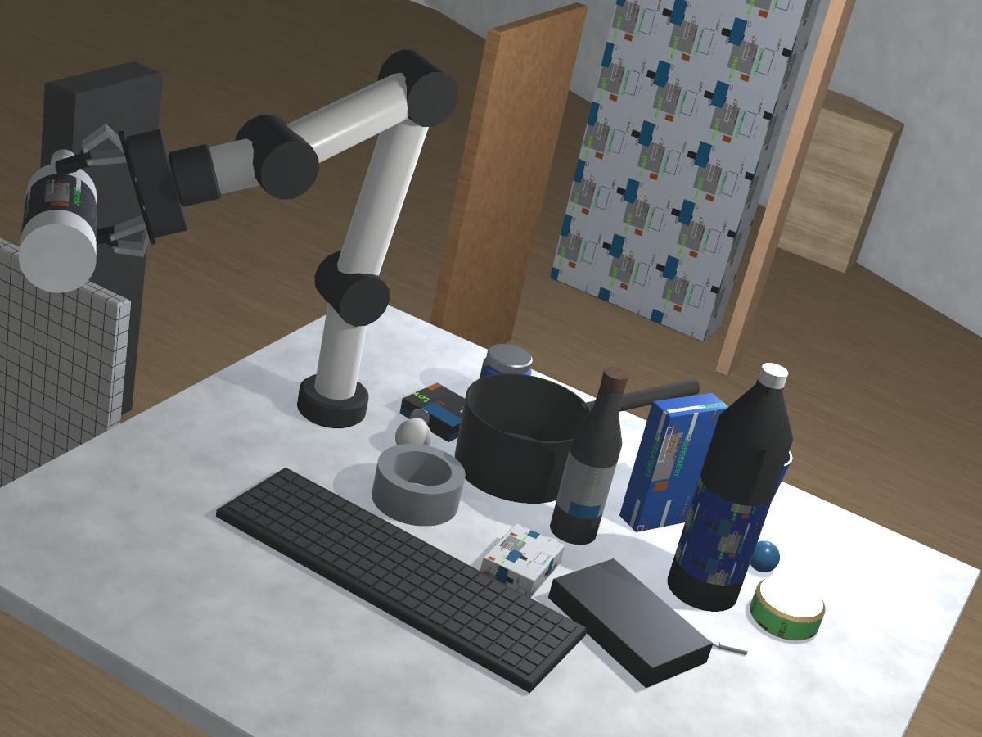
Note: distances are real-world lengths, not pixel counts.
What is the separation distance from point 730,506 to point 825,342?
2.877 m

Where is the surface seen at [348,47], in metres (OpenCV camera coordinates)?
(-0.593, -1.334, 6.064)

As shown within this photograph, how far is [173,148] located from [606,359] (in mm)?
1674

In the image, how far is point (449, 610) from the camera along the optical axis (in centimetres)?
162.4

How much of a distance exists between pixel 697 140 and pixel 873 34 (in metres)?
1.180

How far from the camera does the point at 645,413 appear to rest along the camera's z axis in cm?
383.4

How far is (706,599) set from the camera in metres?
1.739

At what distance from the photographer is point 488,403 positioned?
1.971 m

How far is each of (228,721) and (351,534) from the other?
330 millimetres

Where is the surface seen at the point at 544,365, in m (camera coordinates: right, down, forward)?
(0.145, -0.008, 3.957)

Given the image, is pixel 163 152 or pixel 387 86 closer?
pixel 163 152

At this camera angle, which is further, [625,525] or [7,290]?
[7,290]

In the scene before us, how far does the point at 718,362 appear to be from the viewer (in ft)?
13.727

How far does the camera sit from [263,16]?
6.196 meters

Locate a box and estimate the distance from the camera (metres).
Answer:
(630, 622), 1.649 metres

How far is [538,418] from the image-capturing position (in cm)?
199.4

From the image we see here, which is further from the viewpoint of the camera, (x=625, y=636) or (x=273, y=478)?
(x=273, y=478)

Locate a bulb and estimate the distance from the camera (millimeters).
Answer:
[415,429], 1891 millimeters

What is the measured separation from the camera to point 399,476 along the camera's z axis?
1848 mm
